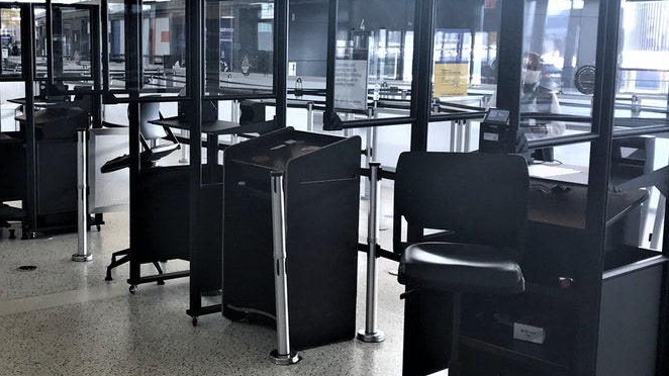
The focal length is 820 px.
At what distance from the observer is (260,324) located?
170 inches

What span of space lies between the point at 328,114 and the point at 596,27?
60.0 inches

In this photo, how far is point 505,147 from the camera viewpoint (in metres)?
2.68

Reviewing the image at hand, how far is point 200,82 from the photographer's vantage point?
4.31m

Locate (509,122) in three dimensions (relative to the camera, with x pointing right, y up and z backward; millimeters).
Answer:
(556, 207, -2646)

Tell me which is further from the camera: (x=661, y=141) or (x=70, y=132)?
(x=70, y=132)

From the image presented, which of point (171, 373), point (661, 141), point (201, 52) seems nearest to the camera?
point (171, 373)

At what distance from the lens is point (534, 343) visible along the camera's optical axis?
2.80 meters

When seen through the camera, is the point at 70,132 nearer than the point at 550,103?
No

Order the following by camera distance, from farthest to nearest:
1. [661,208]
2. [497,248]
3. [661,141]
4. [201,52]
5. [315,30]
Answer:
[315,30] → [661,208] → [661,141] → [201,52] → [497,248]

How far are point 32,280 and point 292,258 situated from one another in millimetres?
2119

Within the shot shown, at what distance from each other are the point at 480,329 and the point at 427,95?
1.38m

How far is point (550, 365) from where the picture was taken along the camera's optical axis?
275 centimetres

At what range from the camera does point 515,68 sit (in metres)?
2.65

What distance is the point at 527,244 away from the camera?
303 centimetres

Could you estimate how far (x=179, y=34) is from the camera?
4.99 m

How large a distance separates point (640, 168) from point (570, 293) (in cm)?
107

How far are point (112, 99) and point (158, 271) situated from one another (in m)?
1.26

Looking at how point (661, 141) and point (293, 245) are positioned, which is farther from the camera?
point (661, 141)

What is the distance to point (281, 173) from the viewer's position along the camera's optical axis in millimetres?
3642

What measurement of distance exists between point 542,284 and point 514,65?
752mm

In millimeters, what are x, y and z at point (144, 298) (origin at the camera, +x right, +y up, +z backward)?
(-1111, -646, -4732)

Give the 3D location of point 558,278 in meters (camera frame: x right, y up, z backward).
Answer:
(0.78, -0.31, -2.89)
